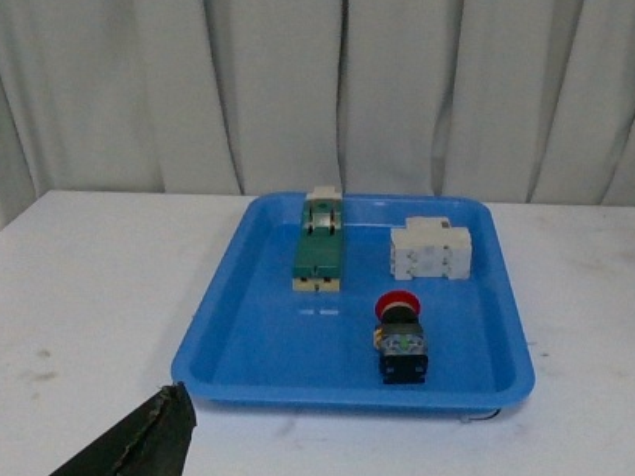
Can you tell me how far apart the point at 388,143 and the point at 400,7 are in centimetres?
15.0

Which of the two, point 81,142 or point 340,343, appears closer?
point 340,343

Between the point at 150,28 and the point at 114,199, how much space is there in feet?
0.711

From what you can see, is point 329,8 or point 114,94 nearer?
point 329,8

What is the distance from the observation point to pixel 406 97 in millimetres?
672

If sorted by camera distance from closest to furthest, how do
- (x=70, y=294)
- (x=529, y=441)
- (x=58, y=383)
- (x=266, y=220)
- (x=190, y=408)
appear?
(x=190, y=408)
(x=529, y=441)
(x=58, y=383)
(x=70, y=294)
(x=266, y=220)

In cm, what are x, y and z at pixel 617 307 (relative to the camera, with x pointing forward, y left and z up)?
(55.3, -28.0, -6.4)

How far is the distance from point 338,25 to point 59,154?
36.8 cm

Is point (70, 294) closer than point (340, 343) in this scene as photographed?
No

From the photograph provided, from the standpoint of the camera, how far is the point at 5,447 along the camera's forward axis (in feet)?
1.448

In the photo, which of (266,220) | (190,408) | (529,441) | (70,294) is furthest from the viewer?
(266,220)

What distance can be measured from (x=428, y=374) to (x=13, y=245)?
47.1 centimetres

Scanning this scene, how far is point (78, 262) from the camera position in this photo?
0.654m

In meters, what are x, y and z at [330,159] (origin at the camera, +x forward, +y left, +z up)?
(0.727, -0.017, 0.091)

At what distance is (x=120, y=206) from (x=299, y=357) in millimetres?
359

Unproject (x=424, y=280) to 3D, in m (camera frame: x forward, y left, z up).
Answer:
(0.600, -0.105, -0.042)

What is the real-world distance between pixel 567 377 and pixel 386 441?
16.1cm

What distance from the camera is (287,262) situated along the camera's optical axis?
25.09 inches

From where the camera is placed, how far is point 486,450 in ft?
1.365

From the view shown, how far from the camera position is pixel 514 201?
2.391ft

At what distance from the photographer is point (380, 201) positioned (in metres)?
0.691

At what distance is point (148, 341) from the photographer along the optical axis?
53.7 cm

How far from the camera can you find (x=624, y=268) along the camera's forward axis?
2.001 ft
